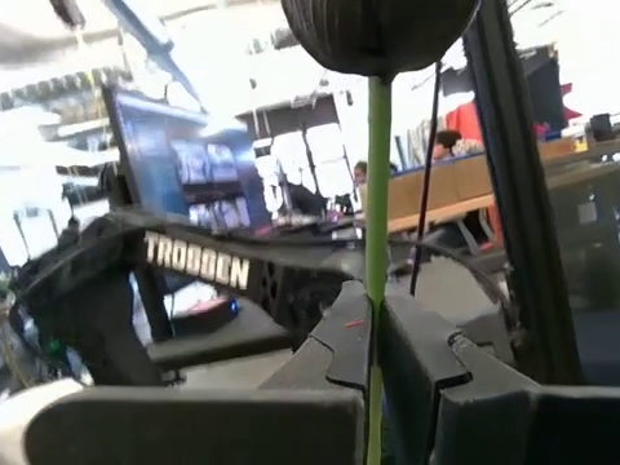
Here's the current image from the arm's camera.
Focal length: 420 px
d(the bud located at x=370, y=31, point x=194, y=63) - 4.3 metres
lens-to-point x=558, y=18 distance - 3.7 metres
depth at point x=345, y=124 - 4.3 metres
